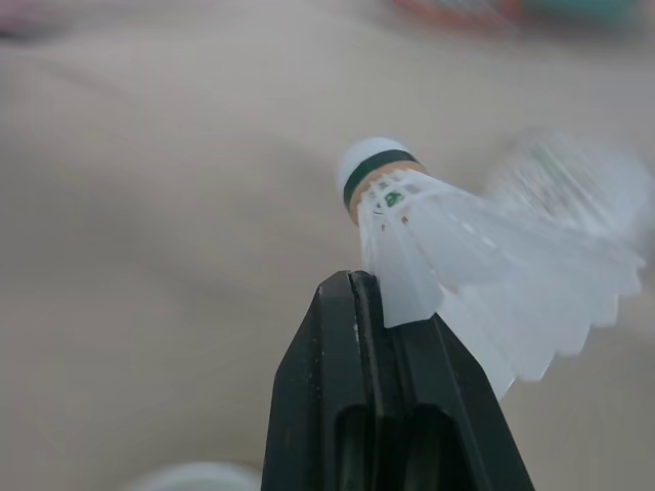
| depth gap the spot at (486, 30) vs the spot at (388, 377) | 271 mm. |
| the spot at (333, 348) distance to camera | 63 mm. |
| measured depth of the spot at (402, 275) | 74 mm. |
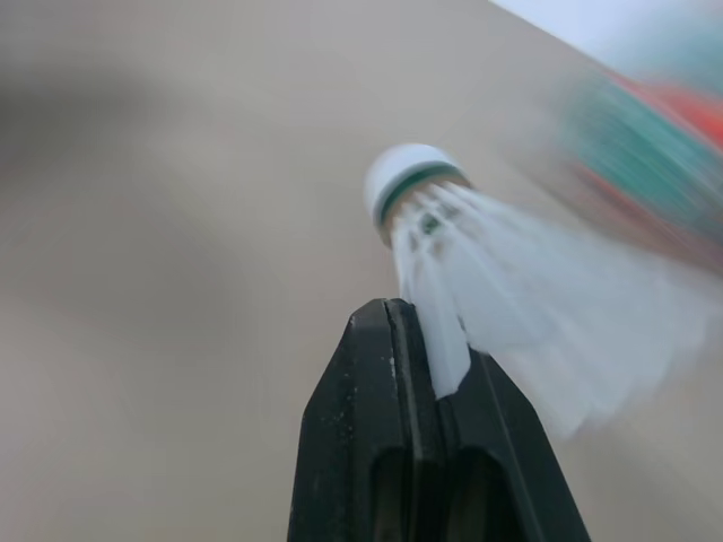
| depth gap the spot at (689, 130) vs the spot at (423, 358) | 186 mm. |
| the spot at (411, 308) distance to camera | 79 mm. |
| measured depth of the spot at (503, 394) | 64 mm. |
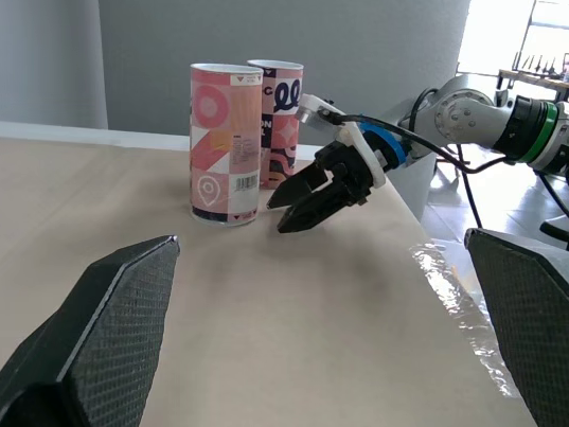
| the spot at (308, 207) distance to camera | 400 mm. |
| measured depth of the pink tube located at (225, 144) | 391 mm. |
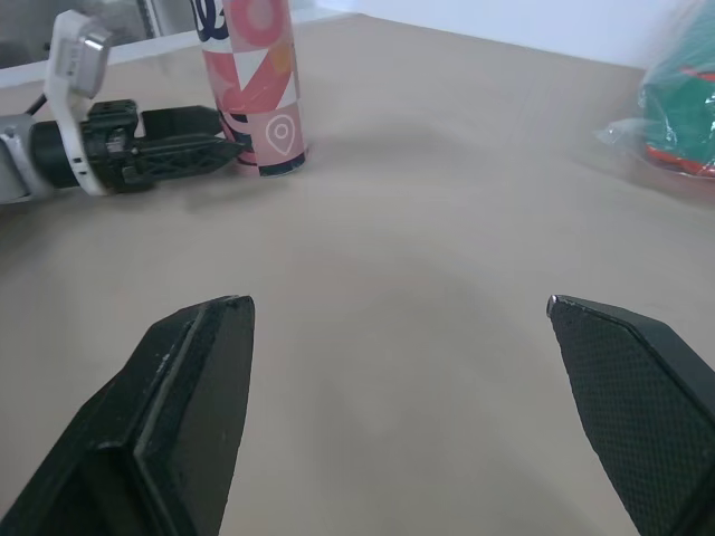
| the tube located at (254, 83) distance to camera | 304 mm. |
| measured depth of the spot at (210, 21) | 278 mm. |
